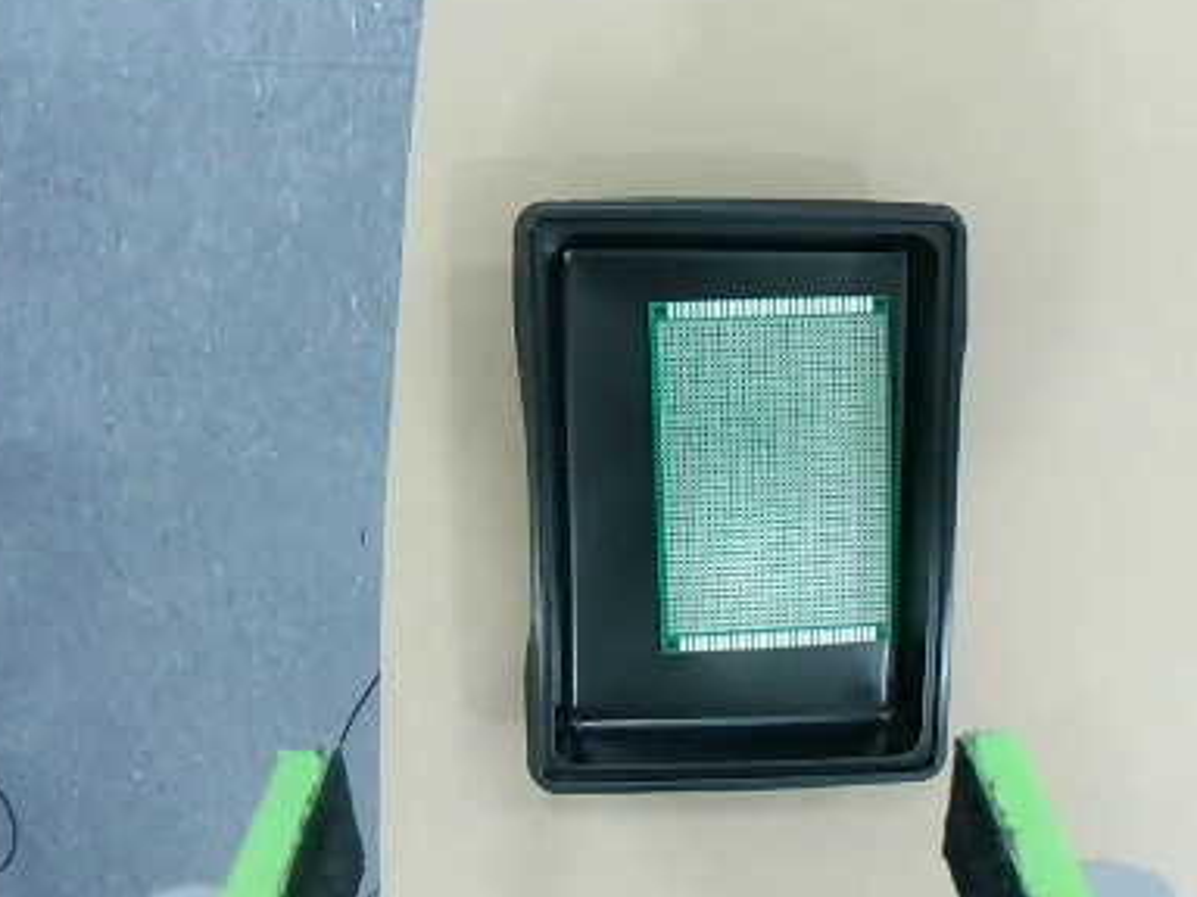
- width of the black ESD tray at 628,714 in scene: 0.132 m.
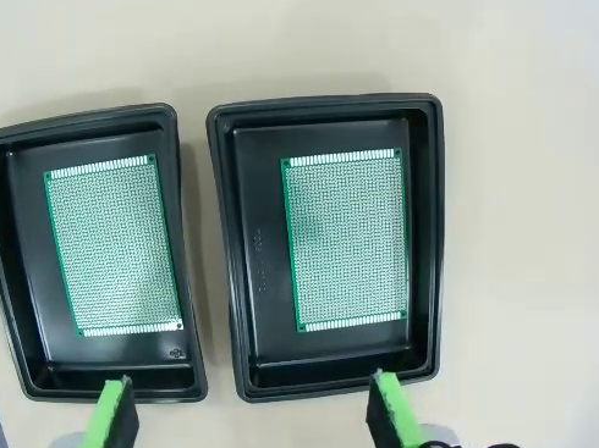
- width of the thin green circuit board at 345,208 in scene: 0.079 m.
